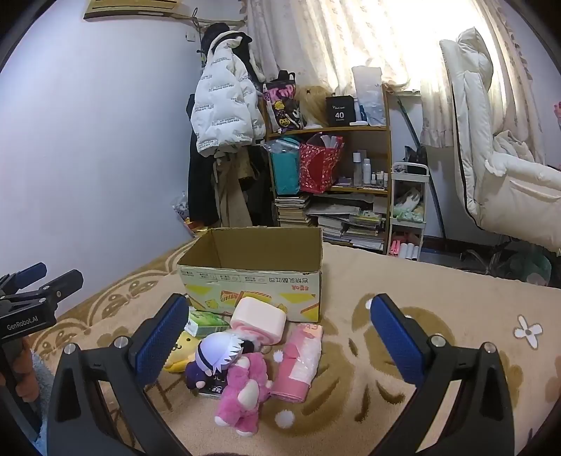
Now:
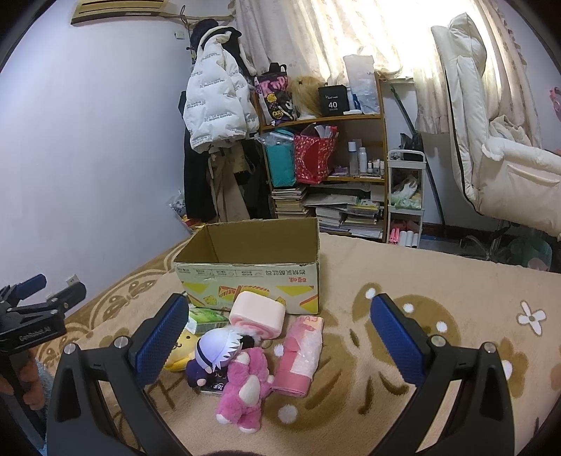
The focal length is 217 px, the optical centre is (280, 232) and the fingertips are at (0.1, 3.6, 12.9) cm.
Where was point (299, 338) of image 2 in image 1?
[299, 345]
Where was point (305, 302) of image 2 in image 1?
[306, 310]
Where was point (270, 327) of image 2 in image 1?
[270, 333]
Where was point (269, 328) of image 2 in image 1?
[270, 334]
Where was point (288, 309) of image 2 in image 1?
[289, 316]
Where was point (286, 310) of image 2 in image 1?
[287, 318]
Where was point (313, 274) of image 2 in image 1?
[316, 283]
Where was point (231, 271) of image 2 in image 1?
[235, 276]
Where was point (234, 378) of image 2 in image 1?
[234, 381]
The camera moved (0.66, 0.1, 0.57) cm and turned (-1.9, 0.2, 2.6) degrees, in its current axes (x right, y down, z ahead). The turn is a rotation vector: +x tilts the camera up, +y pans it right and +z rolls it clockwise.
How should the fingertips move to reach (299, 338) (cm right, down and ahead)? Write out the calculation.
In image 1: (299, 345)
Lens distortion: too large to triangulate
Depth ≈ 28.6 cm
Right of the camera ≈ 2.8 cm
Down from the camera ≈ 15.4 cm
From the fingertips = (right, down, depth) - fingertips = (2.8, 15.4, 28.6) - (0.1, 3.6, 12.9) = (2.7, 11.8, 15.7) cm
Would closing now pinch that exact spot? no
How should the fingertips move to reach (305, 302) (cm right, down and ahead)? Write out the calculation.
In image 1: (306, 310)
Lens distortion: small
Without the rotation = (306, 310) rotated by (1.9, -0.2, -2.6) degrees = (308, 301)
Shift in x = 308 - 305 = 3 px, too small to triangulate
Depth ≈ 33.4 cm
Right of the camera ≈ 4.0 cm
Down from the camera ≈ 11.2 cm
From the fingertips = (right, down, depth) - fingertips = (4.0, 11.2, 33.4) - (0.1, 3.6, 12.9) = (3.9, 7.6, 20.5) cm
Would closing now pinch that exact spot? no
